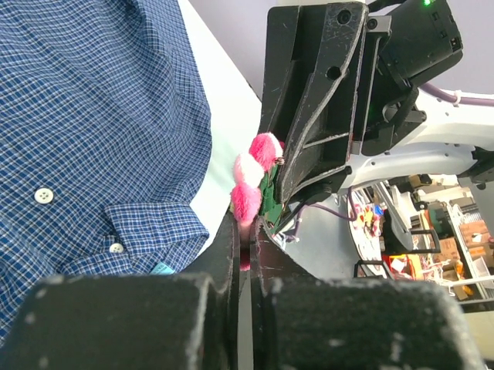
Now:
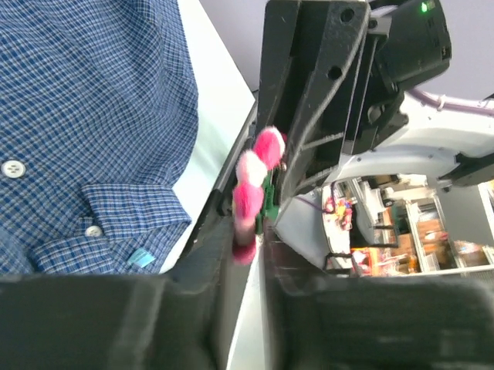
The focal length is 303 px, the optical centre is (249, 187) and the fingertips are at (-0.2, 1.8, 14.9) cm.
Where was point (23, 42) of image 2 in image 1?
[49, 85]
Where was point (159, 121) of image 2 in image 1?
[174, 142]
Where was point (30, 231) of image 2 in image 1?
[60, 250]
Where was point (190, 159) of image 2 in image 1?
[205, 175]
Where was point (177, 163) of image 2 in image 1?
[192, 180]
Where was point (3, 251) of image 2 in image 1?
[36, 268]
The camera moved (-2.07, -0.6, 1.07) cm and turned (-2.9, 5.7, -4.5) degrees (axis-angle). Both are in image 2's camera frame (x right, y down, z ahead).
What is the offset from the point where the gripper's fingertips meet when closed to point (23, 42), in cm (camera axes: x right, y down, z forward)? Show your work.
Same point in image 1: (49, 85)
Lens distortion: small
Corrected for the turn = (49, 85) rotated by (2.9, -5.7, 4.5) degrees = (8, 41)
Shift in x = 8 - 23 = -15 px
Pixels from centre = 8 - 249 = -241 px
Depth = (focal length * move right - pixels from centre * move ahead) / shift = (303 * (-2.07) - (-241) * 1.07) / (-15) = (-627.21 - (-257.87)) / (-15) = -369.34 / (-15) = 24.6 cm
Right of the camera ~ -18.6 cm
Down from the camera ~ -12.0 cm
From the fingertips = (right, down, depth) - fingertips = (-18.6, -12.0, 24.6) - (-0.2, 1.8, 14.9) = (-18.4, -13.8, 9.7) cm
Would closing now pinch that exact spot? no
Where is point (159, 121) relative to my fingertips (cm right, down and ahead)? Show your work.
Same point in image 1: (174, 142)
Lens distortion: small
Corrected for the turn = (174, 142) rotated by (2.9, -5.7, 4.5) degrees = (145, 117)
Shift in x = 145 - 159 = -14 px
Pixels from centre = 145 - 249 = -104 px
Depth = (focal length * move right - pixels from centre * move ahead) / shift = (303 * (-2.07) - (-104) * 1.07) / (-14) = (-627.21 - (-111.28)) / (-14) = -515.93 / (-14) = 36.9 cm
Right of the camera ~ -11.1 cm
Down from the camera ~ -8.1 cm
From the fingertips = (right, down, depth) - fingertips = (-11.1, -8.1, 36.9) - (-0.2, 1.8, 14.9) = (-10.9, -9.9, 22.0) cm
Would closing now pinch that exact spot? no
